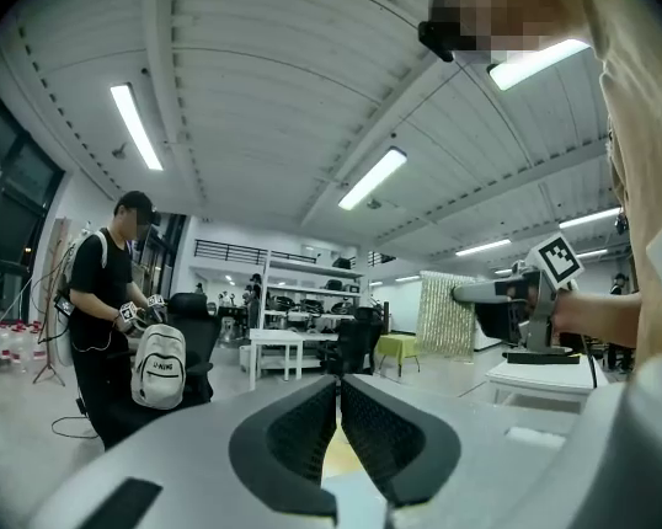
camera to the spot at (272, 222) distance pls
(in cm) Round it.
385
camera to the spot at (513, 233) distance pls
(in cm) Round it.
323
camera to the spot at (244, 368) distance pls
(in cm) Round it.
274
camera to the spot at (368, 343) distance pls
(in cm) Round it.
199
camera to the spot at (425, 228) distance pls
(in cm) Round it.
367
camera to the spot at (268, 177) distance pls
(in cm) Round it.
274
